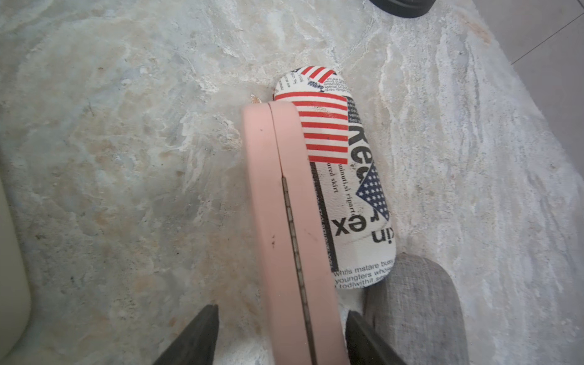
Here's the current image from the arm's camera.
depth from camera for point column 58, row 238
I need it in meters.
about 0.120 m
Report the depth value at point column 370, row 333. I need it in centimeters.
about 7.5 cm
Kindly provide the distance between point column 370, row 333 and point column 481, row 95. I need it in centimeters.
about 28.6 cm
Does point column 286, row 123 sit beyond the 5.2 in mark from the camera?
nope
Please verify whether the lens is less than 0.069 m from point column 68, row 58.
nope
